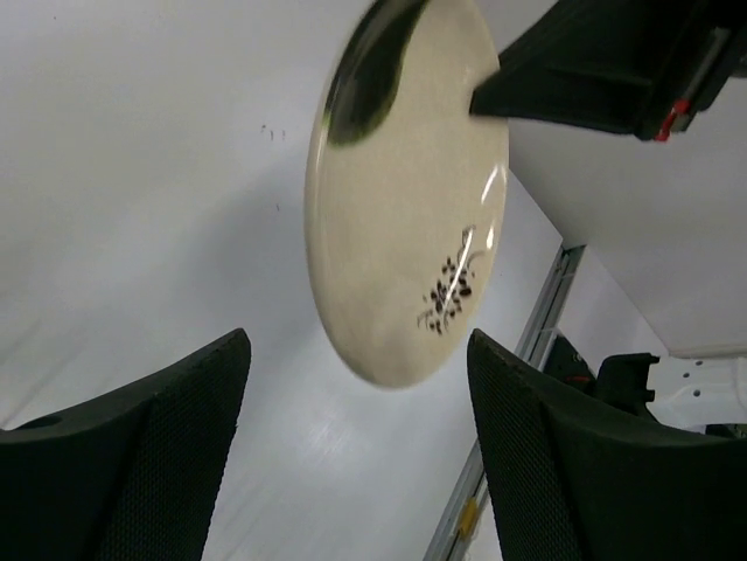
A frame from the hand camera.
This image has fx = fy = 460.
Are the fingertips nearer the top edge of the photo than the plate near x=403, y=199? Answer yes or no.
No.

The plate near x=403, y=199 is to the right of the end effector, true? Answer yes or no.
Yes.

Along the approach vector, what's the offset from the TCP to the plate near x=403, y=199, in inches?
The plate near x=403, y=199: 2.2 inches.

